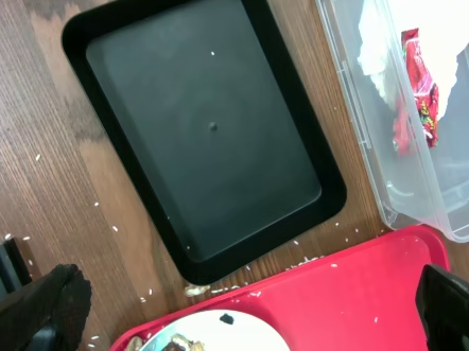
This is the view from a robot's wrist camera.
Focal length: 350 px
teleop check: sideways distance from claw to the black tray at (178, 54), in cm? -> 7.4 centimeters to the left
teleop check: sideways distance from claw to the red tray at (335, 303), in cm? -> 9.7 centimeters to the right
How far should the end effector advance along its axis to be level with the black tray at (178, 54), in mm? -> About 286 millimeters
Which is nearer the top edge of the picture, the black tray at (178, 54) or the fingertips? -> The black tray at (178, 54)
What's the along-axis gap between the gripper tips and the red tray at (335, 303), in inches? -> About 8.5 inches
